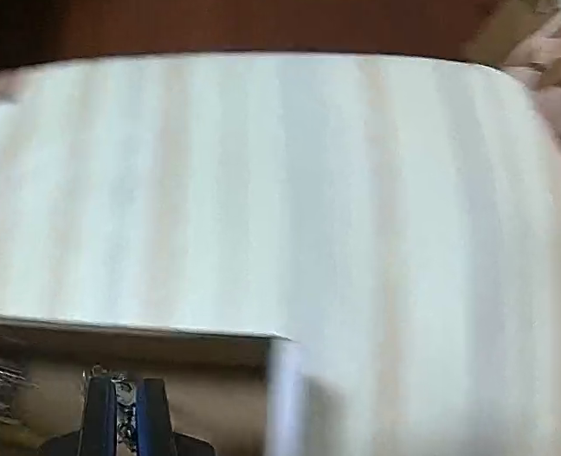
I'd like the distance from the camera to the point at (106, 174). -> About 229 mm.
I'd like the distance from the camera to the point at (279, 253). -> About 217 mm.
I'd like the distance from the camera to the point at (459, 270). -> About 213 mm.
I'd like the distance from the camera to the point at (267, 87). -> About 243 mm.
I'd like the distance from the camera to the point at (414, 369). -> About 201 mm.
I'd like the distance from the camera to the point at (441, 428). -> About 193 mm.
